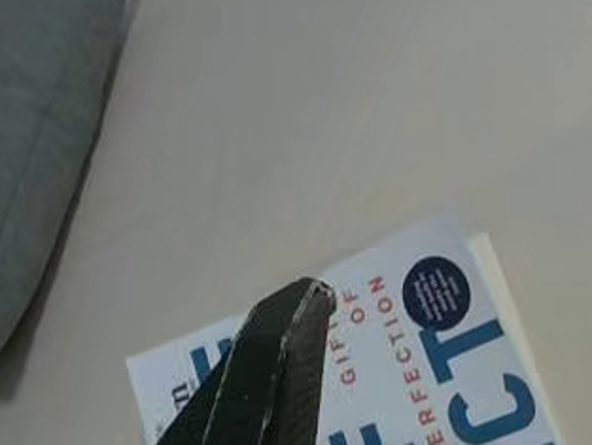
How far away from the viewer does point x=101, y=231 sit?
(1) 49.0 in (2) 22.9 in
2
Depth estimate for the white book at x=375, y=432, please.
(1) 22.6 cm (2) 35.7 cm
2
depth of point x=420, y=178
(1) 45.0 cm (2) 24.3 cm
1
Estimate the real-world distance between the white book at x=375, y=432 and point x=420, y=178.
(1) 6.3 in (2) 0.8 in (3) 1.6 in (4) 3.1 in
1
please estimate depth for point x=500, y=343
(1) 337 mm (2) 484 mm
1
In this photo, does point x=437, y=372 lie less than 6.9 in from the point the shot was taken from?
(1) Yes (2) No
2
